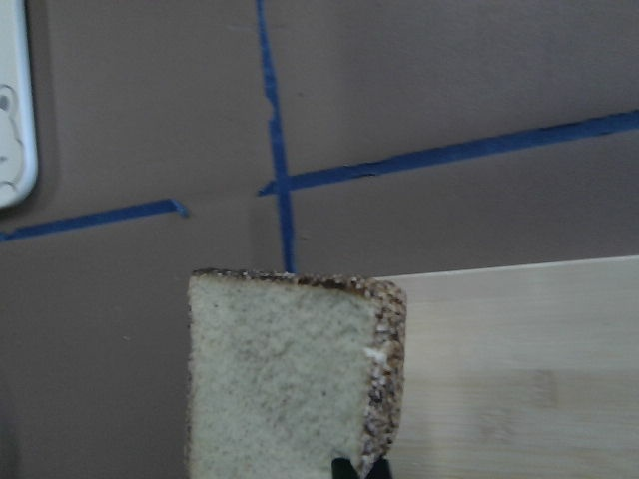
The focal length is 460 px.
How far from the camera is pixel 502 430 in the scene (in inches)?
9.21

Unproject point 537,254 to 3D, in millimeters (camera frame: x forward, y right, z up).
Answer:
(244, 116, -9)

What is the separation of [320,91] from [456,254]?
13.1 cm

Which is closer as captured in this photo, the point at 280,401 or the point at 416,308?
the point at 280,401

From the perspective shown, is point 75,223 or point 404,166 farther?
point 75,223

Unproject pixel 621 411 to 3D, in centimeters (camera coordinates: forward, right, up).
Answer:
(21.8, 14.4, -8.3)

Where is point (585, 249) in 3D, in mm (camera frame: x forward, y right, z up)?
(237, 137, -6)

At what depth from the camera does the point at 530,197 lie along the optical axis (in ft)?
0.82

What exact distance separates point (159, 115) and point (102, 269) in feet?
0.40

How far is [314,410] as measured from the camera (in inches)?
5.82

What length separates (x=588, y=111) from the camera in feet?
0.80

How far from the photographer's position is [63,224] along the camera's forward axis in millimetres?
357

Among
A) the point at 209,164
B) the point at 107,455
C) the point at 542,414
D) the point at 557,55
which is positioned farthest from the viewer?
the point at 107,455

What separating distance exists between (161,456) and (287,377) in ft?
0.74

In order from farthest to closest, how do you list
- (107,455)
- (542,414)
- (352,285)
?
(107,455) → (542,414) → (352,285)

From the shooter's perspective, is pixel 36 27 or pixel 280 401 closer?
pixel 280 401

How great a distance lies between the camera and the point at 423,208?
26.7 centimetres

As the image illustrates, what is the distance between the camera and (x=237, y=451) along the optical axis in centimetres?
15.5

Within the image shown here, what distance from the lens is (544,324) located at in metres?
0.23

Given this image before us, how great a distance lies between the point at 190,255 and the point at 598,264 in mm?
245

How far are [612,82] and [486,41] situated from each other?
0.07 meters

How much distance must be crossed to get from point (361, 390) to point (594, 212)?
172 millimetres

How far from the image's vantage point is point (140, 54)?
1.112ft
